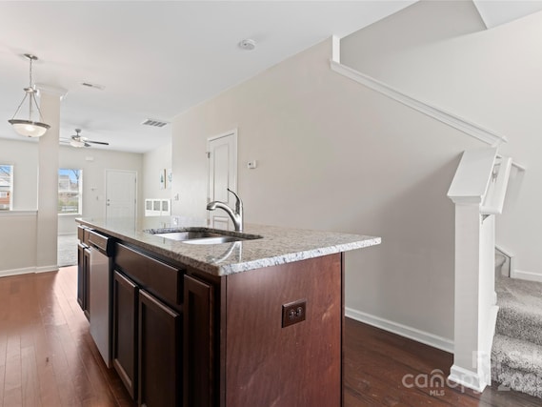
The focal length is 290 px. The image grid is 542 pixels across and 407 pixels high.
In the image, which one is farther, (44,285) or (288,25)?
(44,285)

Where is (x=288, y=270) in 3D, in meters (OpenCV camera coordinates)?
(0.06, 0.24, 1.05)

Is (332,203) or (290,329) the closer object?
(290,329)

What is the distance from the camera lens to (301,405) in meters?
1.11

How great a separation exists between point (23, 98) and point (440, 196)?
5938 mm

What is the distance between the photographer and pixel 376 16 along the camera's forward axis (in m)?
2.68

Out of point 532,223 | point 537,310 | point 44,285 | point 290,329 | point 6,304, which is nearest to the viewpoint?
point 290,329

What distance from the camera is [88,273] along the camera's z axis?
230 cm

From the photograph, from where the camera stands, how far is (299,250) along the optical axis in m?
1.03

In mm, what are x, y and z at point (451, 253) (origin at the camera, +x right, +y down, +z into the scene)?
(1346, 371, 2228)

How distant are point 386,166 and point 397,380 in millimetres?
1624

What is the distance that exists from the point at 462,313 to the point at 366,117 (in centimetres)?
173

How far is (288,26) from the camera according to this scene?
2810mm

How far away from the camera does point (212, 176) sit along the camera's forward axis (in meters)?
4.66

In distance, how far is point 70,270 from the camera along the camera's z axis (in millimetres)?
4491

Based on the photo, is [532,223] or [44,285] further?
[44,285]

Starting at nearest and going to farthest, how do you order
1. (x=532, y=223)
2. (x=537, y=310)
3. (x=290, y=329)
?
(x=290, y=329) → (x=537, y=310) → (x=532, y=223)

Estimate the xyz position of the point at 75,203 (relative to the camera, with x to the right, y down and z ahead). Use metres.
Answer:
(-5.76, 0.00, 8.57)

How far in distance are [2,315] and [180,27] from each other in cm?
320

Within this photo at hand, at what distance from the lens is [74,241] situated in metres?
7.29

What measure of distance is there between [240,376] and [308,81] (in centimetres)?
297

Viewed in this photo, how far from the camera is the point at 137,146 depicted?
336 inches

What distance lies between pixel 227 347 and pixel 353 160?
89.8 inches
